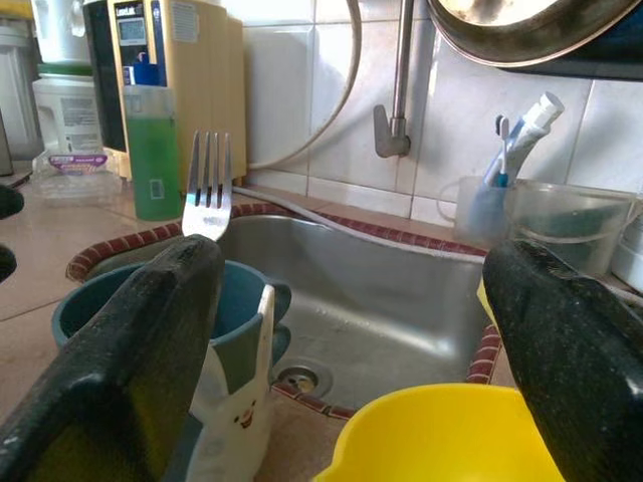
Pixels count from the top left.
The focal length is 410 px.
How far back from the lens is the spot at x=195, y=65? 0.591 m
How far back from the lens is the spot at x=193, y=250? 0.088 m
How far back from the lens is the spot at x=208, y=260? 0.090 m
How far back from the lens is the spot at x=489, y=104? 0.528 m
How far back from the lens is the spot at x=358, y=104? 0.626 m
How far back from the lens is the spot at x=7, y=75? 0.846 m
